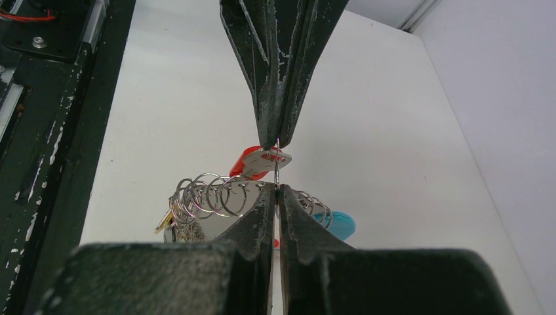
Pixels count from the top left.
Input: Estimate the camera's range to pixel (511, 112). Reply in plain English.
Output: Somewhere near 0.554 meters.
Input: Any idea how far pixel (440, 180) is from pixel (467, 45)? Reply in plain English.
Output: I'd say 0.350 meters.
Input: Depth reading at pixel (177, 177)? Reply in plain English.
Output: Looks like 0.345 meters.
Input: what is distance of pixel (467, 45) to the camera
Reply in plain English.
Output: 0.651 meters, roughly.
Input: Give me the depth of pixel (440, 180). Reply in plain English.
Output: It's roughly 0.537 meters from the lens.
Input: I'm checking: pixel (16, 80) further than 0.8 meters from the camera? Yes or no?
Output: No
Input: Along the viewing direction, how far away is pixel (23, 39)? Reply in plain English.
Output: Its depth is about 0.340 meters.
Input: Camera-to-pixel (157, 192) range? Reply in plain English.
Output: 0.328 meters or so.
